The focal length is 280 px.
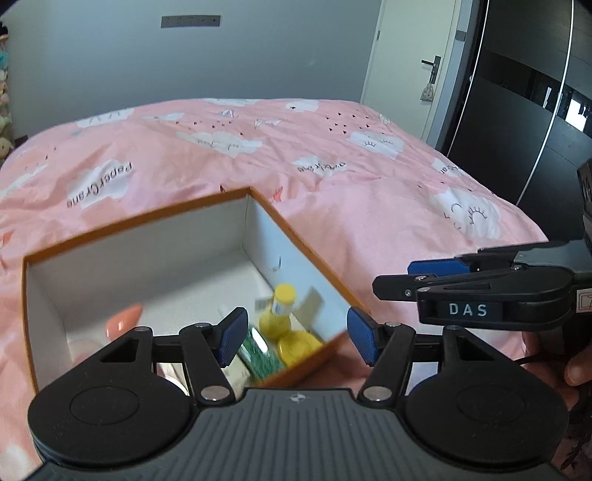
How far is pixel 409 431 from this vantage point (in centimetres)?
4.6

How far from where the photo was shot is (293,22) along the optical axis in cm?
162.9

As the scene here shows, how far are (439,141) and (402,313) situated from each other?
2156 mm

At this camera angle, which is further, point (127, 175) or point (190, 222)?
point (127, 175)

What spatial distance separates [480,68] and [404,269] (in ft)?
7.081

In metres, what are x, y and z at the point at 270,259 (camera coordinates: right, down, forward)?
(-0.035, 0.016, 0.358)

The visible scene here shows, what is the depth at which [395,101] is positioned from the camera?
2.103 metres

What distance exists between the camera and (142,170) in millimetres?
475

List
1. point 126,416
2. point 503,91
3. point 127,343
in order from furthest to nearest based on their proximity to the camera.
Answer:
point 503,91, point 127,343, point 126,416

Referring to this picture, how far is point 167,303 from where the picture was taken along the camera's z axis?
1.049ft

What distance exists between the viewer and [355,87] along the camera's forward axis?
230.0 centimetres

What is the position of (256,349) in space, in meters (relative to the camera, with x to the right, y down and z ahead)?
(-0.042, 0.106, 0.272)

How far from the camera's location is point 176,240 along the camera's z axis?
32.2 centimetres

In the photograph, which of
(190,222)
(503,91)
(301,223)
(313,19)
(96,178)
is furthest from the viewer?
(313,19)

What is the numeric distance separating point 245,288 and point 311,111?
92.0 cm

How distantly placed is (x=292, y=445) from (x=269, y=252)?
314 millimetres

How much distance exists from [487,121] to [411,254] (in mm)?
2008

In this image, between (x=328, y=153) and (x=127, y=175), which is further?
(x=328, y=153)

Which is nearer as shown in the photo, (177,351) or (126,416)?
(126,416)

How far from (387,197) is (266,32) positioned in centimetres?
198.2

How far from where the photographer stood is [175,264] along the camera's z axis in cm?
34.8

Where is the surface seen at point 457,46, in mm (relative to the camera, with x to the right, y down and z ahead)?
(1228, -1534, 1421)

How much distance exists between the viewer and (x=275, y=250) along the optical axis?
13.45 inches
